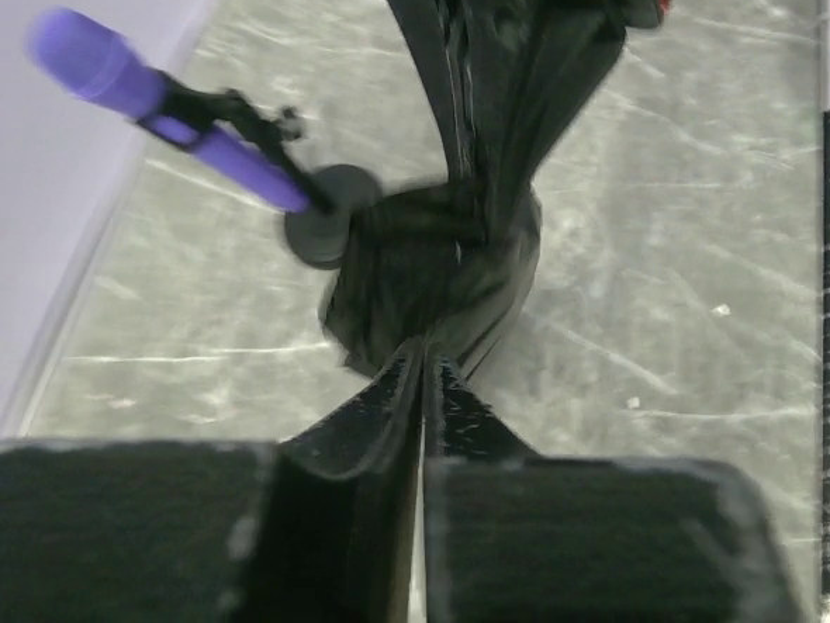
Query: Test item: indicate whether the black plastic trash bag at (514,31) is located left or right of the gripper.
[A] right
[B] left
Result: A
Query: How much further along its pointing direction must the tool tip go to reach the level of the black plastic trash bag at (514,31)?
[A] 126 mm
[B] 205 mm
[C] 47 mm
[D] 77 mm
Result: C
